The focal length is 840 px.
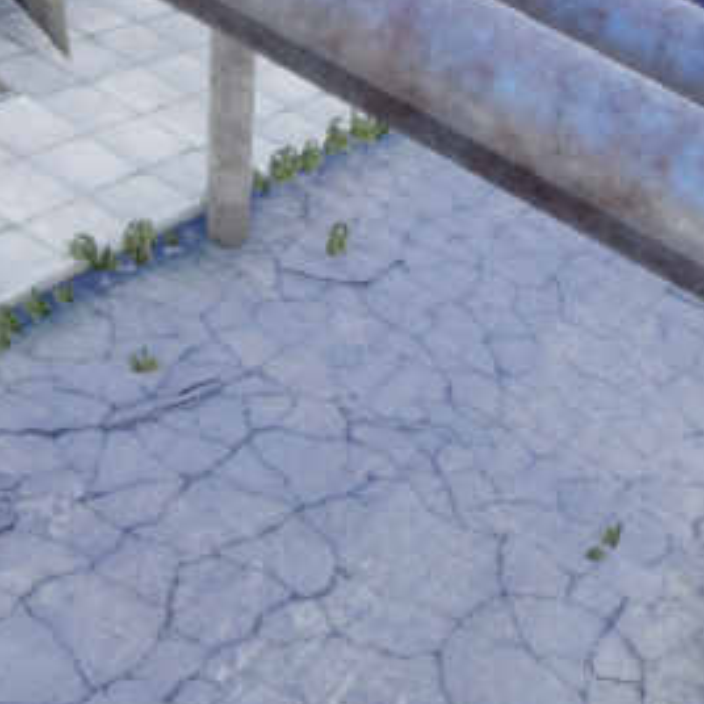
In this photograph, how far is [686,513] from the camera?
8.96 metres

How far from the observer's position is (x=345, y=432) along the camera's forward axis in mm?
9207

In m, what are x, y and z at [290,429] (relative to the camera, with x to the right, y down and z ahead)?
(-0.61, 0.87, 9.13)

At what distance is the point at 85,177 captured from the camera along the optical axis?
12.0 m

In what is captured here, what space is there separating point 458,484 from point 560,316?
3.65 meters

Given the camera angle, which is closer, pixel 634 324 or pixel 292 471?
pixel 292 471

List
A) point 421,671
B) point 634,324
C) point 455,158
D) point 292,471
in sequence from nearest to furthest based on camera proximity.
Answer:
point 455,158 → point 421,671 → point 292,471 → point 634,324

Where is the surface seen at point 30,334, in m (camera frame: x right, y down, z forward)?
(-3.25, -0.06, 9.65)

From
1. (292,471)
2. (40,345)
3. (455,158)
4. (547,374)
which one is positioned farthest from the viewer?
(547,374)

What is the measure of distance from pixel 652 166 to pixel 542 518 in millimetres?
6182

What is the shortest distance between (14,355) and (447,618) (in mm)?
5161

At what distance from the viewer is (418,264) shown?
11.8m

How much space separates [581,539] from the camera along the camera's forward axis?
8.47 m

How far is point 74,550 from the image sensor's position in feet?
25.1

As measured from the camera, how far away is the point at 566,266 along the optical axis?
40.7 ft

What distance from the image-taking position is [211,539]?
791 cm

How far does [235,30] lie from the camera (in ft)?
12.8

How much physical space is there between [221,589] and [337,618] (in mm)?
1048

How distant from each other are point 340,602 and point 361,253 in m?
5.52

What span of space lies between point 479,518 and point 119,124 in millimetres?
7837

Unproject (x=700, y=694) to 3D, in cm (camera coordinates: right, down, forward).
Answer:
(329, 323, 715)

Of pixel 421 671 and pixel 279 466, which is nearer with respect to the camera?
pixel 421 671

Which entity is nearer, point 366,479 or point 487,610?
point 487,610
